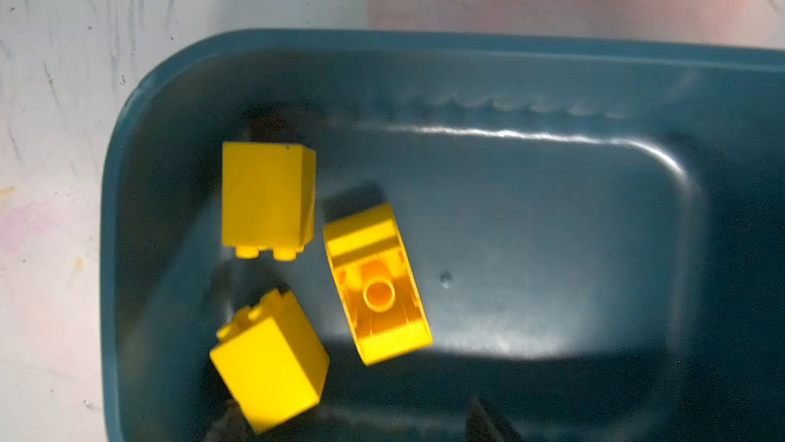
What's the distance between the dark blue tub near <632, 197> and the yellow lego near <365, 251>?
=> about 4.9 in
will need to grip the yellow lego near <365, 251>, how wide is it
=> about 1.2 in
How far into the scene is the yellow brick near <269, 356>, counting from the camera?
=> about 5.9 in
